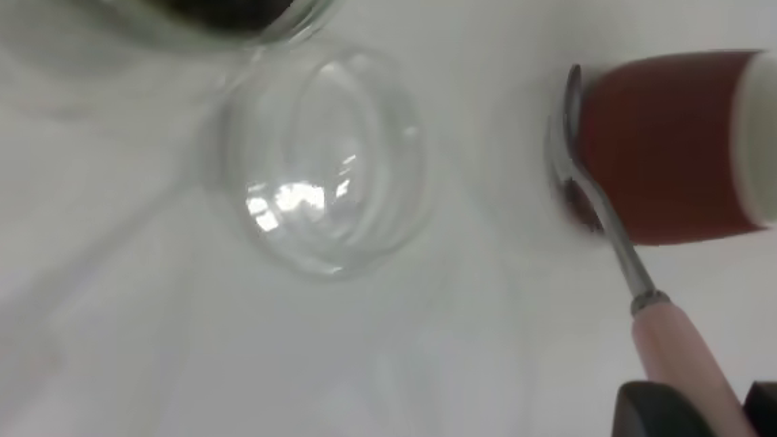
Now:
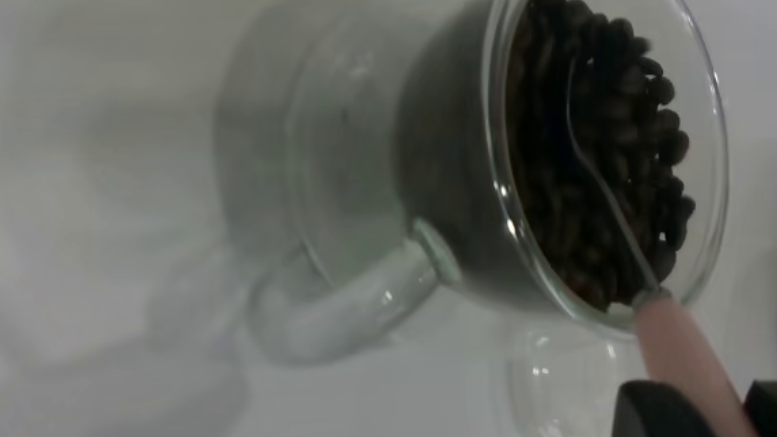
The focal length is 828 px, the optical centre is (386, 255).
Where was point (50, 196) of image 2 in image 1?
out of view
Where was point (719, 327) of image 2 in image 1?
[484, 145]
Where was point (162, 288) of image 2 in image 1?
out of view
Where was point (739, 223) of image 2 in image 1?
[509, 49]
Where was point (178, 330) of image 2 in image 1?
out of view
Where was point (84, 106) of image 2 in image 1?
out of view
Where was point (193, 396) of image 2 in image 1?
out of view
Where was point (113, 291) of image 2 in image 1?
out of view
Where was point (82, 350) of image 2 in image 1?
out of view
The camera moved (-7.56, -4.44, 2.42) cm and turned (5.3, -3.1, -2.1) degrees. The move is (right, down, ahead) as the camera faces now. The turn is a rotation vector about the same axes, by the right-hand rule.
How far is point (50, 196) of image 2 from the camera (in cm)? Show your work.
In image 1: out of view, so can't triangulate
Depth by eye ≈ 17.9 cm
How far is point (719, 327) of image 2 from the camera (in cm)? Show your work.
In image 1: (484, 145)
Lens distortion: small
Corrected for the turn = (484, 145) rotated by (-5.3, 3.1, 2.1) degrees = (531, 226)
Disparity in x = 531 - 719 = -188 px
Pixels from centre = 531 - 386 = 145 px
Depth = (focal length * move right - pixels from centre * move ahead) / disparity = (828 * (-7.56) - 145 * 2.42) / (-188) = (-6259.68 - 350.9) / (-188) = -6610.58 / (-188) = 35.2 cm
